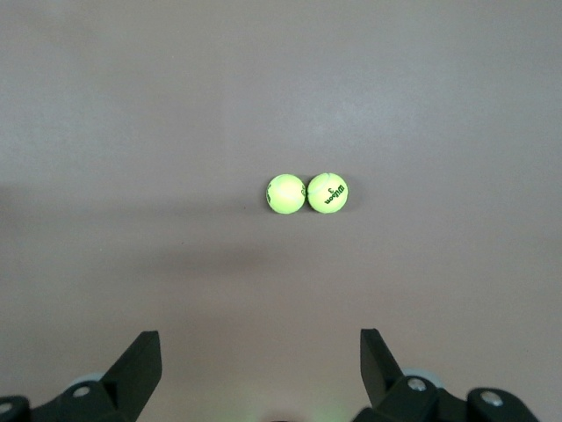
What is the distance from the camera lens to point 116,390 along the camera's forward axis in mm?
114

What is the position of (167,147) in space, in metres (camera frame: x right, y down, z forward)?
(-0.208, -0.117, 0.611)

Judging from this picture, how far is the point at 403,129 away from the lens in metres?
0.593

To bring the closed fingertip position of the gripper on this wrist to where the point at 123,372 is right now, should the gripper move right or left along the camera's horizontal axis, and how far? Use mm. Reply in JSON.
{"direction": "left", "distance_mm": 44}

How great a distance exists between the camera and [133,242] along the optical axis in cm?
64.4

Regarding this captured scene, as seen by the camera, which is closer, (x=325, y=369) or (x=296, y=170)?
(x=296, y=170)

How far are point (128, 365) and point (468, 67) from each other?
657mm

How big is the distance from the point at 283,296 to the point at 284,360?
136mm

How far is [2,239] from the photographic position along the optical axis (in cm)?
65.0

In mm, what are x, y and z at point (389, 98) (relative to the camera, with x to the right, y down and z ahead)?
(184, -197, 585)

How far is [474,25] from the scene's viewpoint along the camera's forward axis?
56.0cm

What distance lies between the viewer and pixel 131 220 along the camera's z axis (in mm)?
637

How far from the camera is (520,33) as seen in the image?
56.0 centimetres

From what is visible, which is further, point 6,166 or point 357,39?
point 6,166

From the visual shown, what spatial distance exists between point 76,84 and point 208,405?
67.1cm

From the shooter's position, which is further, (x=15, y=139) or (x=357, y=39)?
(x=15, y=139)

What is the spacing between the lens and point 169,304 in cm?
66.5

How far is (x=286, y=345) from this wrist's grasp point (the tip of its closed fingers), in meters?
0.548

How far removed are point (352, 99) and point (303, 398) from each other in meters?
0.592

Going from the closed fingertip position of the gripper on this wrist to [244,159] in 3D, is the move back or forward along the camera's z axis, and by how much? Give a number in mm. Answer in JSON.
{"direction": "forward", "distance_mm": 447}

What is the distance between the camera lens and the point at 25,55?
1.931ft

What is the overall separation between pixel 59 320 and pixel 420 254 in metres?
0.722

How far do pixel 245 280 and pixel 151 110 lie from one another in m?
0.353

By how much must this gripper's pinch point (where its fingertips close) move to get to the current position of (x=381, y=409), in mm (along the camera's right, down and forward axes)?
(38, -6, -71)

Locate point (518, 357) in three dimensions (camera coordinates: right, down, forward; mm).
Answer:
(464, 285, 662)
